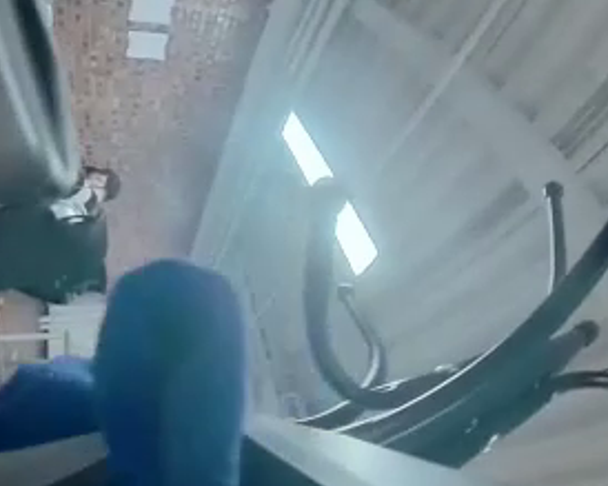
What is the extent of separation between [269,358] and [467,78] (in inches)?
123.41

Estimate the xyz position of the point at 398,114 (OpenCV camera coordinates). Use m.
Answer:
(0.626, -0.819, 2.130)

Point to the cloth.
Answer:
(167, 420)

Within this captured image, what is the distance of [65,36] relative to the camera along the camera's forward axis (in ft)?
5.867

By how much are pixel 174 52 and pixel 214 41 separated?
0.327 meters

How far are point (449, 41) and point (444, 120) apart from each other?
47.2cm

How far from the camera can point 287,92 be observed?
259.4cm

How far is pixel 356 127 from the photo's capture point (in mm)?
2479

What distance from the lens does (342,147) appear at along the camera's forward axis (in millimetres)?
2635

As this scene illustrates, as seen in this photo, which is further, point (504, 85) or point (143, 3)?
point (143, 3)

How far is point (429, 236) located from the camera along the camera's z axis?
2049 millimetres

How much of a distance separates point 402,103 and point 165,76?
1828mm

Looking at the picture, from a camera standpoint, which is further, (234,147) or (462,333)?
(234,147)

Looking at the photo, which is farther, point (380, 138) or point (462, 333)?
point (380, 138)

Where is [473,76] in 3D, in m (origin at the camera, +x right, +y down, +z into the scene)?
(0.829, -0.772, 1.489)

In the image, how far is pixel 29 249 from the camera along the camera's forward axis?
0.765 m

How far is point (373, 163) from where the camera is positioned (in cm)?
234.8

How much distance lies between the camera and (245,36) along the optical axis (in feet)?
7.896
